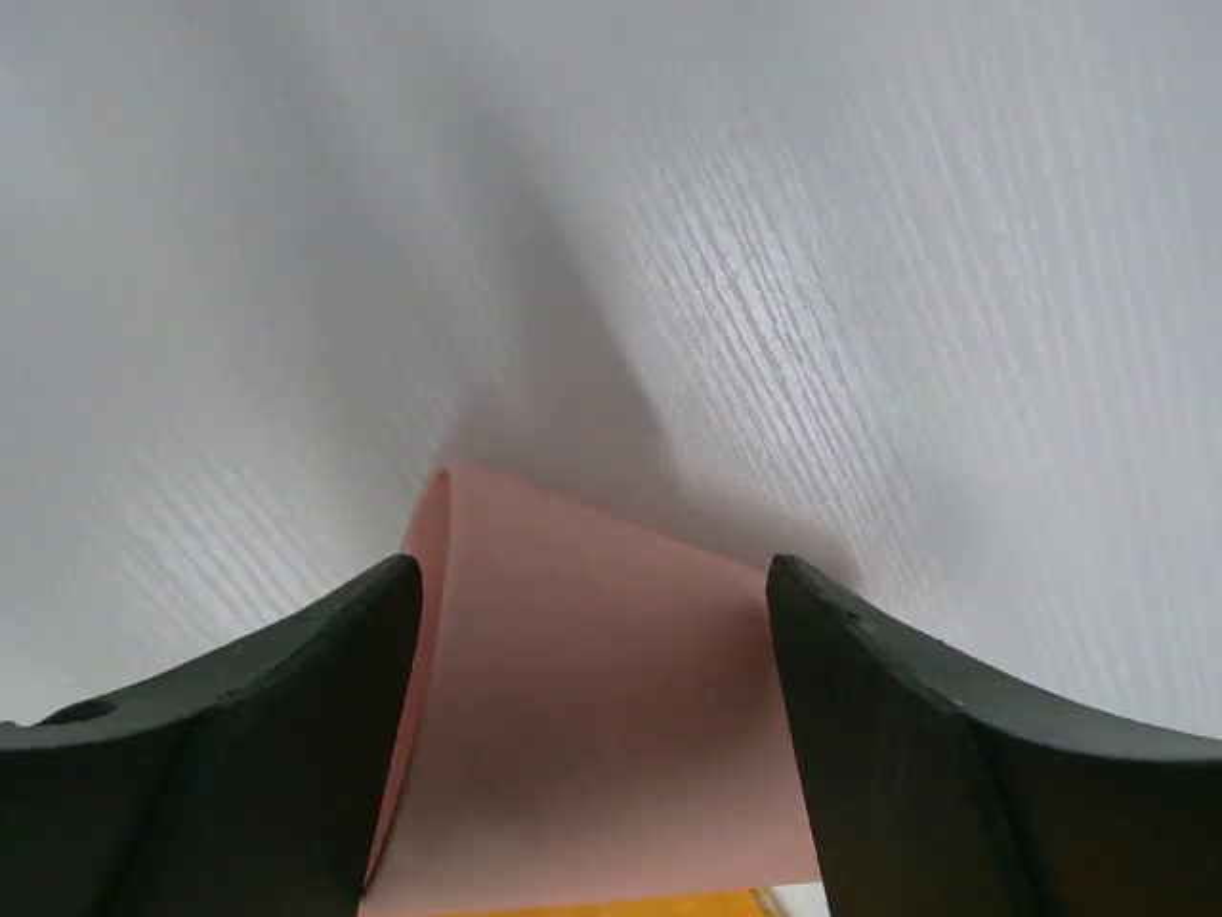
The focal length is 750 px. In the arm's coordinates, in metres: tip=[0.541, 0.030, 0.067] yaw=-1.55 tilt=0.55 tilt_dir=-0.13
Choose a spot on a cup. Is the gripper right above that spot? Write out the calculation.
Cup: pixel (592, 765)
Going straight down, the gripper lands at: (592, 566)
Offset right in the picture ~ -0.002 m
Offset up in the picture ~ -0.023 m
Picture right, in the arm's axes = (cos(yaw), sin(yaw)) = (cos(-1.55), sin(-1.55)) = (0.021, -1.000)
Picture up, in the arm's axes = (-sin(yaw), cos(yaw)) = (1.000, 0.021)
Move = offset right * picture right + offset up * picture up = -0.002 * (0.021, -1.000) + (-0.023) * (1.000, 0.021) = (-0.023, 0.002) m
Goal = tip + move = (0.541, 0.030) + (-0.023, 0.002) = (0.518, 0.032) m
Distance to move = sqrt((-0.023)**2 + 0.002**2) = 0.023 m
Lined up (within 0.02 m)? 0.023 >= 0.02, so no
